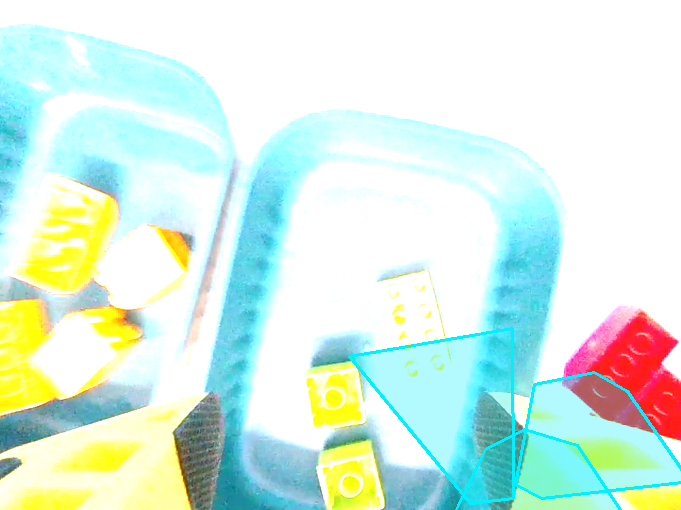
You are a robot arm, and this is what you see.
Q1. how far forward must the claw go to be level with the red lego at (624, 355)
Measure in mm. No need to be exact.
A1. 117

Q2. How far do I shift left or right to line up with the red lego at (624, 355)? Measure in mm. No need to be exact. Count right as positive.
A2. 157

